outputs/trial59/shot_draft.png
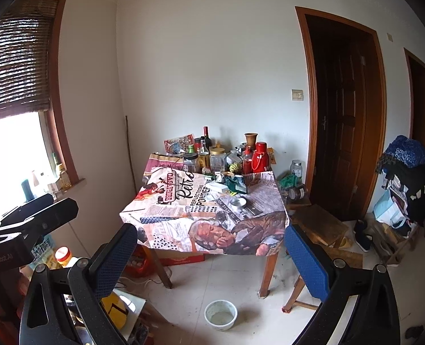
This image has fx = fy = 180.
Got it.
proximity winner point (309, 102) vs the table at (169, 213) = the table at (169, 213)
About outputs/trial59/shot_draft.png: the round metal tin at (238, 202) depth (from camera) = 77 centimetres
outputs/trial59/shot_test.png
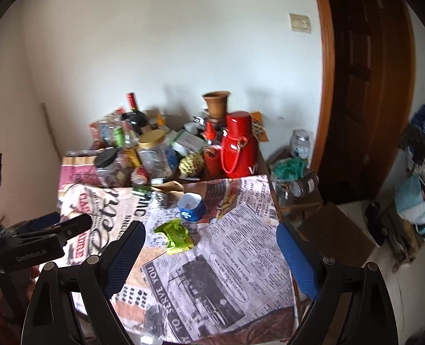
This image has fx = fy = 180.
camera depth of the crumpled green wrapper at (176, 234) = 38 centimetres
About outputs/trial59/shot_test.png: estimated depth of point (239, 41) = 53 centimetres
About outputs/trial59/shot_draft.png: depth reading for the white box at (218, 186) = 88 centimetres
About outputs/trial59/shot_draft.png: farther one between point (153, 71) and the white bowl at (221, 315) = point (153, 71)
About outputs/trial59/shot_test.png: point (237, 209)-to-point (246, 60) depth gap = 14 centimetres
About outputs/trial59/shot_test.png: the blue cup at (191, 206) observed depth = 41 centimetres
